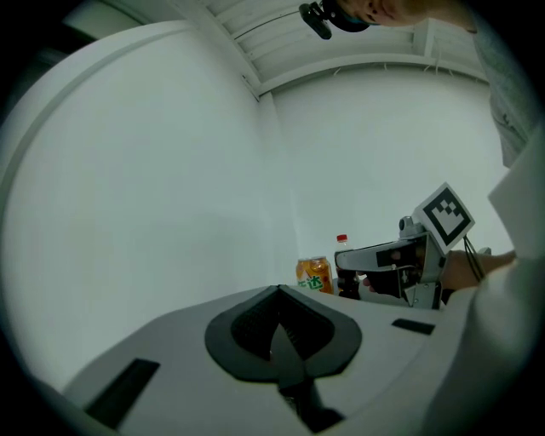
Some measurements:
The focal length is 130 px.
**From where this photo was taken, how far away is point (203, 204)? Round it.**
0.37 metres

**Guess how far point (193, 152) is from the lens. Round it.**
0.36 metres

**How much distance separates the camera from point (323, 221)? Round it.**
0.68 metres

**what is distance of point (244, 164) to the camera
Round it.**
0.62 metres

